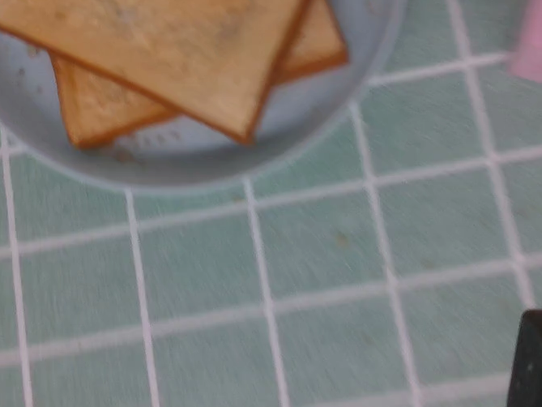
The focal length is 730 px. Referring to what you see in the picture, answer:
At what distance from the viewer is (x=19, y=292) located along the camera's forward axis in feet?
0.967

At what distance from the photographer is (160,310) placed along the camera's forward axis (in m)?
0.288

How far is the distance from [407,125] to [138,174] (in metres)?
0.107

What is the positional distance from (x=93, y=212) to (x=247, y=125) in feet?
0.275

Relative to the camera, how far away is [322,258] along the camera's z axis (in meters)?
0.286

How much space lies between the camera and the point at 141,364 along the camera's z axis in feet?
0.933

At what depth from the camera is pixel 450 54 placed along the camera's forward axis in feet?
0.952

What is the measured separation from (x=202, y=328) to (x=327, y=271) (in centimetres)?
5.3

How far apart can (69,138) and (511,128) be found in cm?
17.1

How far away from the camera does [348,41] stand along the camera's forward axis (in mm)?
283

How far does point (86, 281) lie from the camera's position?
0.962 ft

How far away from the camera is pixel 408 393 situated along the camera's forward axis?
272mm

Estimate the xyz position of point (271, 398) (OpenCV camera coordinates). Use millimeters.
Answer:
(0, 73, 277)

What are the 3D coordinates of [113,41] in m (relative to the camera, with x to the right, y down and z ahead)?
(-0.056, -0.058, 0.261)

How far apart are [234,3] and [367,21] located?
5.9 centimetres

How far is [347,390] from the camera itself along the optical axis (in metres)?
0.275

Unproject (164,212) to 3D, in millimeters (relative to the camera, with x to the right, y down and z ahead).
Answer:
(-43, 4, 295)

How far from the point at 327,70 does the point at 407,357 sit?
0.113m
